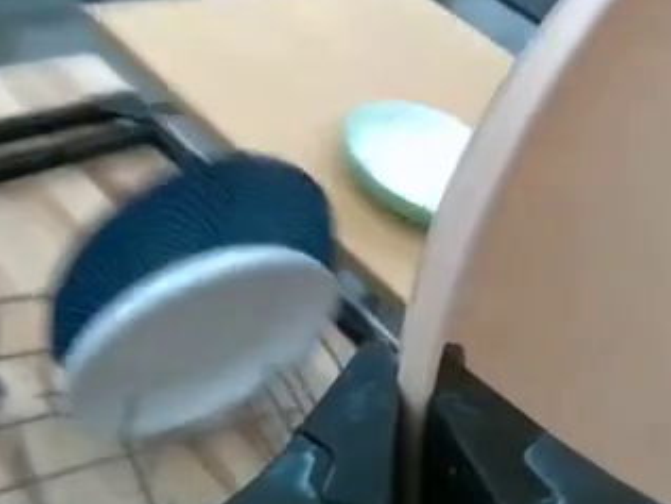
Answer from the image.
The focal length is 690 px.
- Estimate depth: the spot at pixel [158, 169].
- roughly 78 centimetres
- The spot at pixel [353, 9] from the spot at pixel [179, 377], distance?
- roughly 94 centimetres
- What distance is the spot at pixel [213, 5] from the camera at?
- roughly 110 centimetres
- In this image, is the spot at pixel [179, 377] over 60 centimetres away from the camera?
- no
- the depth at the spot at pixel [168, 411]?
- roughly 49 centimetres
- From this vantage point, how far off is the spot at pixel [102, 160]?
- roughly 76 centimetres
